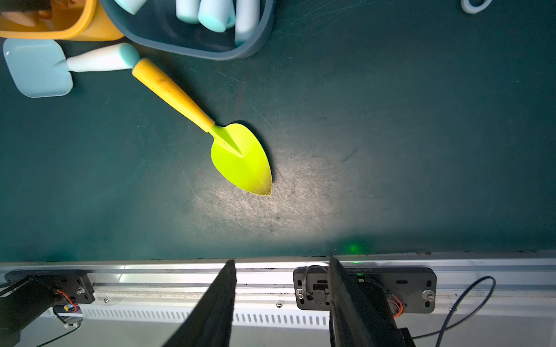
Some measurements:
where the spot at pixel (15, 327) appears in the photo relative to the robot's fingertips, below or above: below
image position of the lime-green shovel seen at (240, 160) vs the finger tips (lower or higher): higher
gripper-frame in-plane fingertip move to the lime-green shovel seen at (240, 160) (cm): 6 to the left and 3 down
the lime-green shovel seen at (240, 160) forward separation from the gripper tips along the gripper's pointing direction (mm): 179
